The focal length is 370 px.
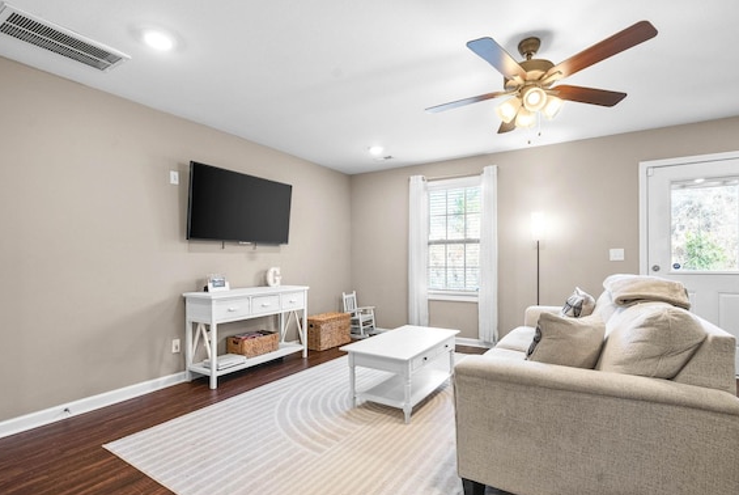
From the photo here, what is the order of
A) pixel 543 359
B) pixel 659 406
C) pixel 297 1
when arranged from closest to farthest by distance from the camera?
pixel 659 406
pixel 543 359
pixel 297 1

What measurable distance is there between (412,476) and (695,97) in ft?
12.1

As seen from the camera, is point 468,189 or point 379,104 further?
point 468,189

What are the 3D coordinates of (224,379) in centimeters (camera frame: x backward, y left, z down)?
(-355, 139, 127)

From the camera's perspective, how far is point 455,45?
7.64ft

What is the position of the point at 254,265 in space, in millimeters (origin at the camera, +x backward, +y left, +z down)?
(-4275, 1317, 210)

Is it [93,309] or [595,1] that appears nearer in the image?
[595,1]

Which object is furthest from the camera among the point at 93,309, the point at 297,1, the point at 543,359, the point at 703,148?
the point at 703,148

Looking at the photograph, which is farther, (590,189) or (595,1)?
(590,189)

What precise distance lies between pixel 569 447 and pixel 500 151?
151 inches

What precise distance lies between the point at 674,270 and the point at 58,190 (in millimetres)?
5490

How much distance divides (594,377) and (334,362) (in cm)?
299

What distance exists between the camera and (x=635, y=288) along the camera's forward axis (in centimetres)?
199

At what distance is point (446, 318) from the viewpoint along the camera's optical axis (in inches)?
196

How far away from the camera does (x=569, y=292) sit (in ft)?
13.6

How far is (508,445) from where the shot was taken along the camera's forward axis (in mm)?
1555

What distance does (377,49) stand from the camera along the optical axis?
7.85 feet

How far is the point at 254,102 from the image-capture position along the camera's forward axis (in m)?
3.24

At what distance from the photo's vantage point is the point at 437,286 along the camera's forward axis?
5.11 meters

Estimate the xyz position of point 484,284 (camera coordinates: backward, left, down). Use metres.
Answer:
(-4.59, -1.48, 0.48)

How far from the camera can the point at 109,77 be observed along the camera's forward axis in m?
2.83

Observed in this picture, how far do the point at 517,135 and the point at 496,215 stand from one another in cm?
102

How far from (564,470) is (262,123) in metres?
3.64
